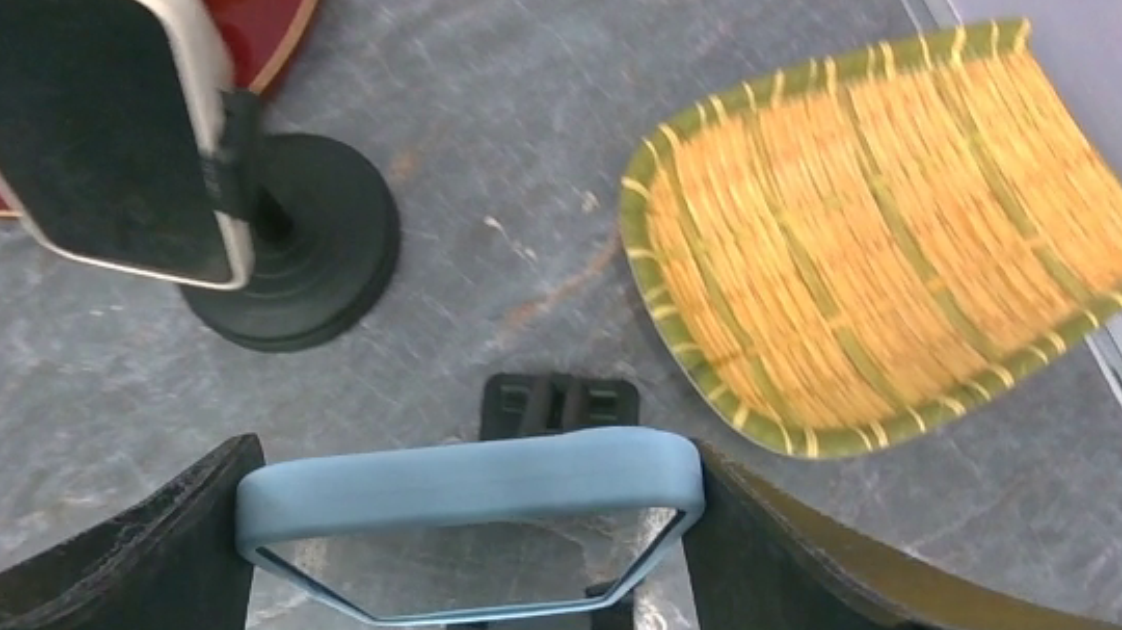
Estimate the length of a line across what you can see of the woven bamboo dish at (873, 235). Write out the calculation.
Real size ≈ 16.3 cm
Opposite edges: (787, 72), (976, 404)
Apparent size = √((976 − 787)² + (404 − 72)²) = 382 px
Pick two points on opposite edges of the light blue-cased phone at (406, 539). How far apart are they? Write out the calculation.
Real size ≈ 7.2 cm
Opposite edges: (245, 557), (703, 508)
Apparent size = √((703 − 245)² + (557 − 508)²) = 461 px
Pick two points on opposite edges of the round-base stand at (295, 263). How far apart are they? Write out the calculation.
Real size ≈ 10.9 cm
Opposite edges: (250, 349), (357, 151)
Apparent size = √((357 − 250)² + (349 − 151)²) = 225 px
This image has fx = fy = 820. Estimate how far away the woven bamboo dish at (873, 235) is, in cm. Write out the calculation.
Depth = focal length × real size / apparent size = 820 × 16.3 / 382 = 35.0 cm
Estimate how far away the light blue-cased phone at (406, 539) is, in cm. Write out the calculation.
Depth = focal length × real size / apparent size = 820 × 7.2 / 461 = 12.8 cm
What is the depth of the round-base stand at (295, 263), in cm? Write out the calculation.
Depth = focal length × real size / apparent size = 820 × 10.9 / 225 = 39.7 cm
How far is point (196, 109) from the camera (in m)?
0.20
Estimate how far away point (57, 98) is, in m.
0.21
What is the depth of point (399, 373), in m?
0.38
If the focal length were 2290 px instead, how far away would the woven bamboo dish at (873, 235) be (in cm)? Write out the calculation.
Depth = focal length × real size / apparent size = 2290 × 16.3 / 382 = 97.7 cm
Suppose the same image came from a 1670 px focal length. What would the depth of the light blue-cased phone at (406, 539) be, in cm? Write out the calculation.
Depth = focal length × real size / apparent size = 1670 × 7.2 / 461 = 26.1 cm
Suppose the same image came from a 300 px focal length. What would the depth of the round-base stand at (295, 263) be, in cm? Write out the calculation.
Depth = focal length × real size / apparent size = 300 × 10.9 / 225 = 14.5 cm
